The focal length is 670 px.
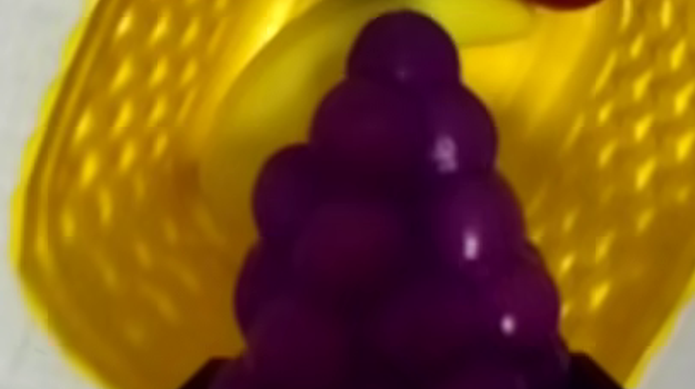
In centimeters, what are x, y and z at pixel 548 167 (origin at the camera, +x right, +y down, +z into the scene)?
(7.9, -1.1, 25.3)

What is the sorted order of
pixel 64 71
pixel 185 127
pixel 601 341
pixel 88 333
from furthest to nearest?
pixel 185 127
pixel 601 341
pixel 88 333
pixel 64 71

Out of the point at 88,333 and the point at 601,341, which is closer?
the point at 88,333

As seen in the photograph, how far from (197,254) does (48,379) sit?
0.390 feet

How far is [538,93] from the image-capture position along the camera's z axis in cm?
25.3

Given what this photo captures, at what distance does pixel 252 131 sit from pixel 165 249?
0.163 ft

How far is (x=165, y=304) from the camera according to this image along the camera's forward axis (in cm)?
20.5

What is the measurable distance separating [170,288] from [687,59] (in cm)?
19.0

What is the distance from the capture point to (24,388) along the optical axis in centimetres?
28.0

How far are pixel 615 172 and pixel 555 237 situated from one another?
3.3cm

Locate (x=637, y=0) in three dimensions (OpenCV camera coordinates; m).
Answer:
(0.107, -0.075, 0.227)

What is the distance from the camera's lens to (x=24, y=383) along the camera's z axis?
0.918ft

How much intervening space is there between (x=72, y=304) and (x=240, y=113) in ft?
0.28

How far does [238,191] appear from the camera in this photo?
0.23 m

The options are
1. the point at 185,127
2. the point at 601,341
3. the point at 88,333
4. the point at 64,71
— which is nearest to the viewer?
the point at 64,71

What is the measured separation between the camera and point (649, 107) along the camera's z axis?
0.21 m

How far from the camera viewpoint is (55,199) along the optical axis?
16.7cm

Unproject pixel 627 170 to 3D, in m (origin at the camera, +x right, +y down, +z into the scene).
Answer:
(0.096, -0.009, 0.215)

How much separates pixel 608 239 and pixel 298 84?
0.12 m

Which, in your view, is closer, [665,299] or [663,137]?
[665,299]

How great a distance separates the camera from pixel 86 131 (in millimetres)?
174

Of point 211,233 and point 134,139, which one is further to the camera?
point 211,233

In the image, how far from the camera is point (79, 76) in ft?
0.51
